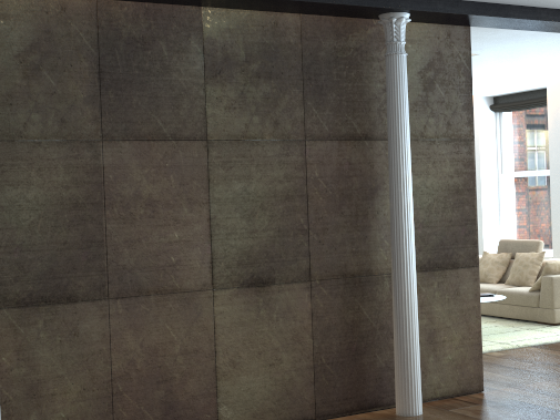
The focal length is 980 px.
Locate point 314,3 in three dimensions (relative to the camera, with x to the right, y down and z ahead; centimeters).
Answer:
(23, -138, 659)

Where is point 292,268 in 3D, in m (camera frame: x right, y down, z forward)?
(0.09, 0.41, 6.93)

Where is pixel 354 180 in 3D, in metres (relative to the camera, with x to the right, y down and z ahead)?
(0.54, -0.22, 7.17)

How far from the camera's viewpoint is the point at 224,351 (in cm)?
668

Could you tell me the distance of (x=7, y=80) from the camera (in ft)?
19.8

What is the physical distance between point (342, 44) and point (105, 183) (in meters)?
2.04

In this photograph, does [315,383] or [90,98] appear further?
[315,383]

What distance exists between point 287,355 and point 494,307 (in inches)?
226

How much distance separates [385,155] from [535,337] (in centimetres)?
398

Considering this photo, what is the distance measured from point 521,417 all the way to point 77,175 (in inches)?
136

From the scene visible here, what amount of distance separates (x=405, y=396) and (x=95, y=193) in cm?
262

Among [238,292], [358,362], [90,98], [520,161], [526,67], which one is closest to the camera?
[90,98]

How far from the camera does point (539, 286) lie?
11.4m

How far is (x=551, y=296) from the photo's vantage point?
36.4ft

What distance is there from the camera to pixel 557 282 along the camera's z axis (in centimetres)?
1111

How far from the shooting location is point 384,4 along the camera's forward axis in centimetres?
679

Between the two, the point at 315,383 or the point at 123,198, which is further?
the point at 315,383

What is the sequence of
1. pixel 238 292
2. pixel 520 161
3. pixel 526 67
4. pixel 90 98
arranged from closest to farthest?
pixel 90 98 < pixel 238 292 < pixel 526 67 < pixel 520 161

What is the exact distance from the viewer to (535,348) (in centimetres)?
972

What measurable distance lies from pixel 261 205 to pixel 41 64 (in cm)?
173

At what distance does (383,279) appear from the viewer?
23.9 feet

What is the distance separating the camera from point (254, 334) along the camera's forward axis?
6.78 meters

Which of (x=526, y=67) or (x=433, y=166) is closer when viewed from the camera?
(x=433, y=166)
